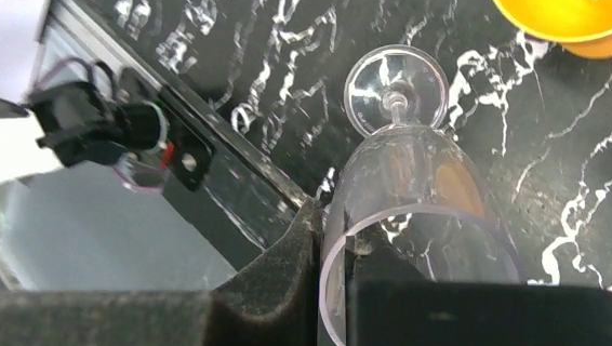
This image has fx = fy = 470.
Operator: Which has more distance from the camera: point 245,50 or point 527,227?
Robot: Point 245,50.
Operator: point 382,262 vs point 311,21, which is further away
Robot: Point 311,21.
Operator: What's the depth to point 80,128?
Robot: Around 51.3 cm.
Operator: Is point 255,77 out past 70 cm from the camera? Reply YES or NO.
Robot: NO.
